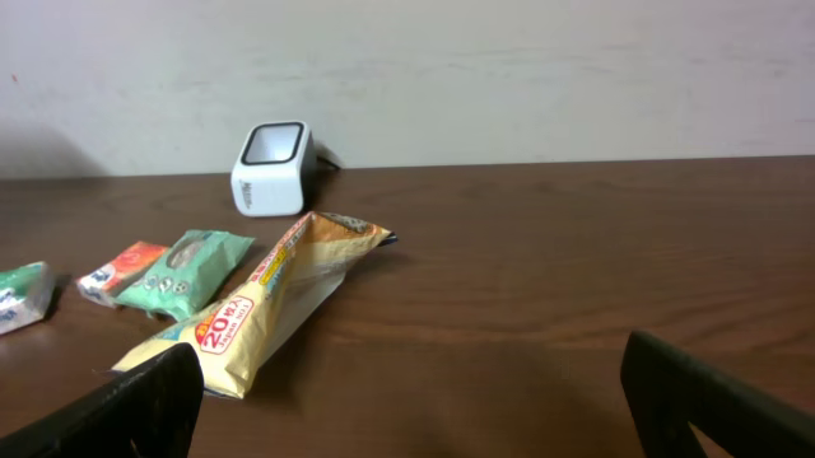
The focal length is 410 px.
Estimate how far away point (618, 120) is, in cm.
55.7
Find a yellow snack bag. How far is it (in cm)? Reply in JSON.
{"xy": [242, 328], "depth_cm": 24.8}
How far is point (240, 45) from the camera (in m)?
0.56
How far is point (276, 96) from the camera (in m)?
0.59
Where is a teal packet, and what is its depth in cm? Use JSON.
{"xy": [173, 290], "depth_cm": 35.6}
